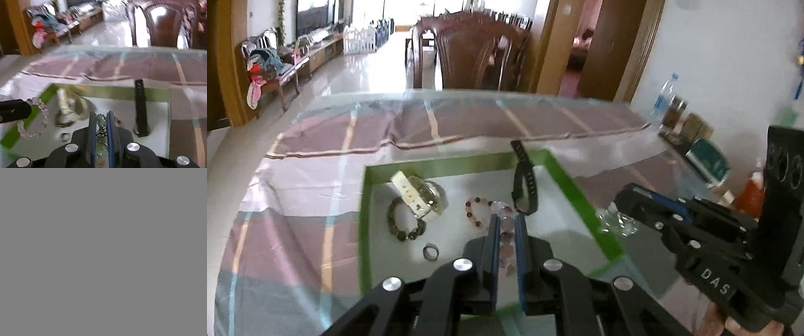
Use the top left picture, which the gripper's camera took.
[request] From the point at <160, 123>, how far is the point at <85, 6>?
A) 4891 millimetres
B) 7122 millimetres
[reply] A) 4891 millimetres
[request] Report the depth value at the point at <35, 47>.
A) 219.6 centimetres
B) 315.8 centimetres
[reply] B) 315.8 centimetres
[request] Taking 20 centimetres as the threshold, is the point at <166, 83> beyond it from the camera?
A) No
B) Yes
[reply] B) Yes
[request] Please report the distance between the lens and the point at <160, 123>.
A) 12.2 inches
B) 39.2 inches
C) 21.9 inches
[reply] A) 12.2 inches
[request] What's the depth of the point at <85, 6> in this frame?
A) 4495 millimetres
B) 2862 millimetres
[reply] A) 4495 millimetres
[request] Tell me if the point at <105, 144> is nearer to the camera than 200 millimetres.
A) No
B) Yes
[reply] B) Yes
